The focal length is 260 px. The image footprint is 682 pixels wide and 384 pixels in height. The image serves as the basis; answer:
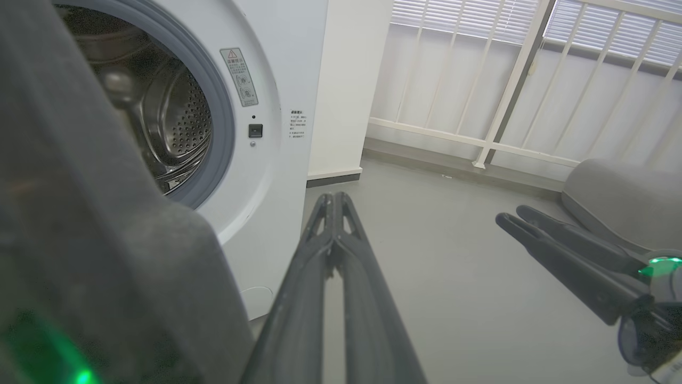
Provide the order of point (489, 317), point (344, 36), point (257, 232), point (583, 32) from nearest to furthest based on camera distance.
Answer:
1. point (257, 232)
2. point (489, 317)
3. point (344, 36)
4. point (583, 32)

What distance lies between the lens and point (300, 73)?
40.1 centimetres

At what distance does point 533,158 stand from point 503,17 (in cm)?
85.4

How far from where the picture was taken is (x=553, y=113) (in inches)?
57.93

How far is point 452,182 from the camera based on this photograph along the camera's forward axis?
5.288 feet

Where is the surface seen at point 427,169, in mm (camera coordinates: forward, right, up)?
(1760, 593, 101)

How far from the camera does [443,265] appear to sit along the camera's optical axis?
0.94 metres

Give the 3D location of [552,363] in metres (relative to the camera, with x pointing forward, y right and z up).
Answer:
(0.654, 0.560, -0.471)

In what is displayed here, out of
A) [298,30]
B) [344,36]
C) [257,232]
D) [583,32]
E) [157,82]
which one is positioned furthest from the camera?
[583,32]

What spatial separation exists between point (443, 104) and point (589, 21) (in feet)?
2.61

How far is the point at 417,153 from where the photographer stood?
1.86 m

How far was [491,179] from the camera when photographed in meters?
1.62

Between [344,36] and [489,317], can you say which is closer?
[489,317]

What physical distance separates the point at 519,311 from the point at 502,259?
255 mm

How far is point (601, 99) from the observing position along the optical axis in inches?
53.63

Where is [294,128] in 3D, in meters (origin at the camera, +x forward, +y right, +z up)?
(0.439, -0.074, 0.093)

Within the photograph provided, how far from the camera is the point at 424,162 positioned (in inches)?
69.51

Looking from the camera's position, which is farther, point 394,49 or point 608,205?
point 394,49

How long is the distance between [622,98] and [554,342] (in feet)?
4.70

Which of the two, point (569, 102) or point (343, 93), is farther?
point (569, 102)

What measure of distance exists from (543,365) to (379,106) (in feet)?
5.22

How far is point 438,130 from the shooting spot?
5.790 ft

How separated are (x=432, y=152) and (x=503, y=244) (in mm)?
903
